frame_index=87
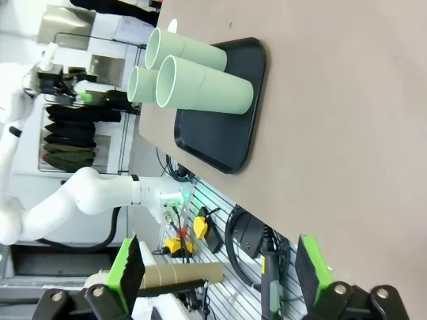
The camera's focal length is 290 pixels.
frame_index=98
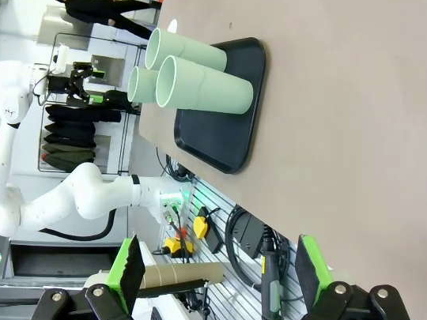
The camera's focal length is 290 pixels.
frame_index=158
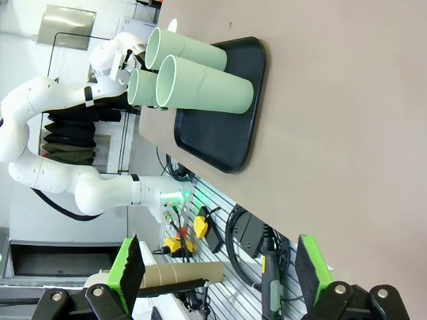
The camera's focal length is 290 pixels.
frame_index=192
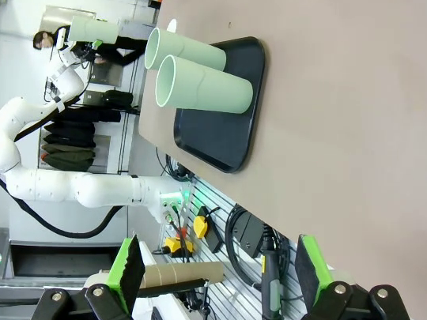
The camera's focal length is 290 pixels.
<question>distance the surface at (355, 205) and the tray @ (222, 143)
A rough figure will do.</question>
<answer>Approximately 32 cm.</answer>
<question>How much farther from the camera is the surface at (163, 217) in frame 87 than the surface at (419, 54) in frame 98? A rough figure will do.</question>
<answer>79 cm.</answer>
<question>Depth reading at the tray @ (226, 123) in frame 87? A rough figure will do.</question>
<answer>Approximately 59 cm.</answer>
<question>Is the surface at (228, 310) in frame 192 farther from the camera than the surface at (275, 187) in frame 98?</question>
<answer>Yes.</answer>
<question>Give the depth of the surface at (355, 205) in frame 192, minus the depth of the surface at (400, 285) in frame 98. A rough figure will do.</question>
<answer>7 cm.</answer>
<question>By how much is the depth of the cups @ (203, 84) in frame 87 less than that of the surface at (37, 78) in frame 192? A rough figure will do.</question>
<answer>300 cm.</answer>
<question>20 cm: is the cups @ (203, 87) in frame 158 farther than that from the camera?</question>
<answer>Yes.</answer>
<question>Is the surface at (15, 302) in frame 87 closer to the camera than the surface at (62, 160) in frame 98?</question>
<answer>Yes.</answer>
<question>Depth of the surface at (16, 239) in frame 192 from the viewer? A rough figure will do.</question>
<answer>Approximately 389 cm.</answer>
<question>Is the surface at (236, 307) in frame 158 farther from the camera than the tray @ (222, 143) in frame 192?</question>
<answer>Yes.</answer>
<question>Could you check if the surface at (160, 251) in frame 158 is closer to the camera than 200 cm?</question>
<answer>Yes.</answer>
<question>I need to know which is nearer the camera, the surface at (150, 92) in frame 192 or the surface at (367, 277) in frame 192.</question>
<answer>The surface at (367, 277) in frame 192.</answer>
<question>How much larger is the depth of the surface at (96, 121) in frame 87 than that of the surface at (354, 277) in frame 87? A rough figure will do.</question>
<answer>Approximately 348 cm.</answer>
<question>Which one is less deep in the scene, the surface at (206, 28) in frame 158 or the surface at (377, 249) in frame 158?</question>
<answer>The surface at (377, 249) in frame 158.</answer>
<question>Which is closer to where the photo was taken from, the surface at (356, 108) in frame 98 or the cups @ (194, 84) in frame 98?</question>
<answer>The surface at (356, 108) in frame 98.</answer>
